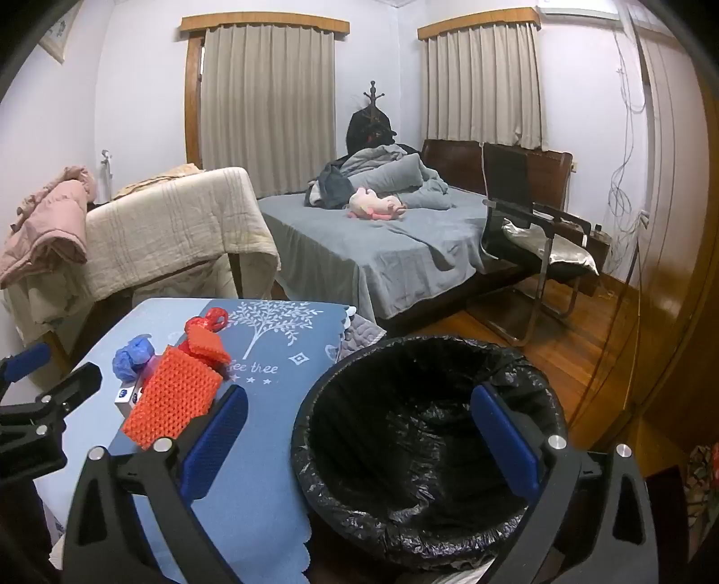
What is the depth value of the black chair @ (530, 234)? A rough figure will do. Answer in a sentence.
The camera sees the black chair @ (530, 234) at a depth of 1.16 m.
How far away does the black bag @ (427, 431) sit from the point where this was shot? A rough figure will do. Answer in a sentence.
The camera sees the black bag @ (427, 431) at a depth of 0.44 m.
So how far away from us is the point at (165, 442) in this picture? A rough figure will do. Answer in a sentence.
The photo places the point at (165, 442) at a depth of 0.06 m.
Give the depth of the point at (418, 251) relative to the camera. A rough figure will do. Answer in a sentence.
The estimated depth of the point at (418, 251) from the camera is 1.09 m.
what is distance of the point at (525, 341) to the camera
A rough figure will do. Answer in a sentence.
The z-distance from the camera to the point at (525, 341) is 1.13 m.
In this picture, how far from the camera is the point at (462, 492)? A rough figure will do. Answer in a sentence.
Measured from the camera, the point at (462, 492) is 0.33 m away.
